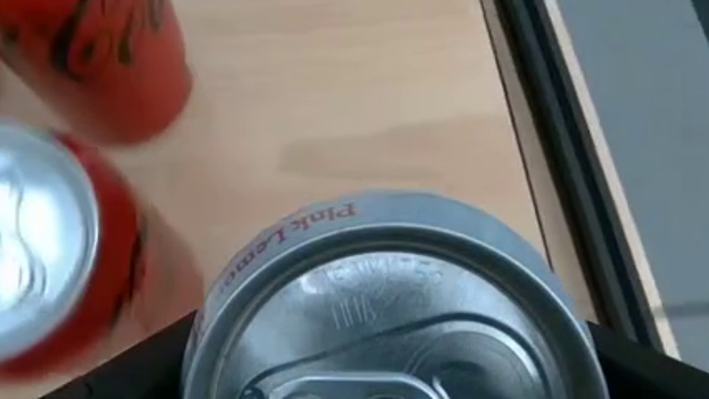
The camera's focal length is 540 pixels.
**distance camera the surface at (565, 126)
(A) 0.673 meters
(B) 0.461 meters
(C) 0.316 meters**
C

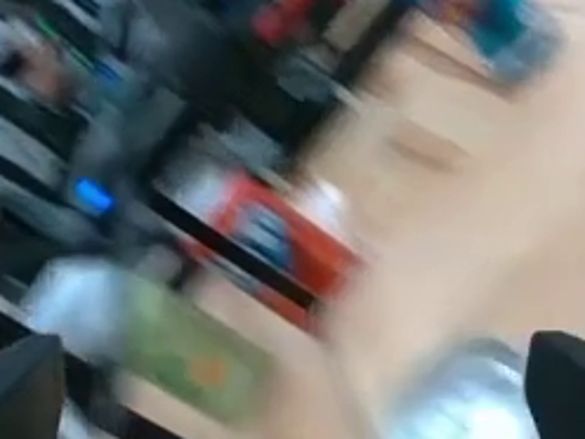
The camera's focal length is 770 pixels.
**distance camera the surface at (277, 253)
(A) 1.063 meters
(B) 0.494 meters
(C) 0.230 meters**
B

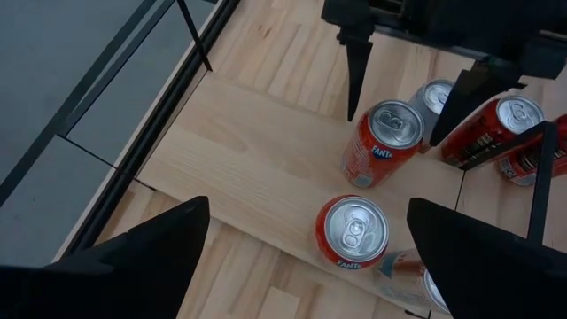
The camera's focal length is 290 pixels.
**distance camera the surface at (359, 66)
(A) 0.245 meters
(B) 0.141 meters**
A

